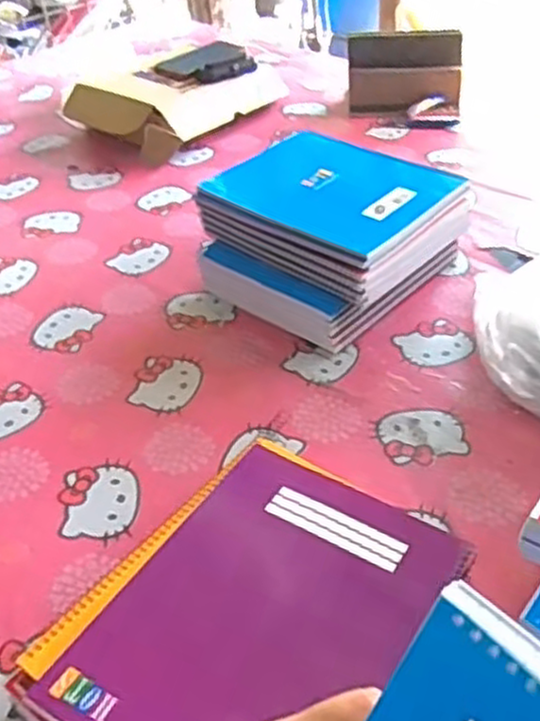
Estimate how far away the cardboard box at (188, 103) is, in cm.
133.6
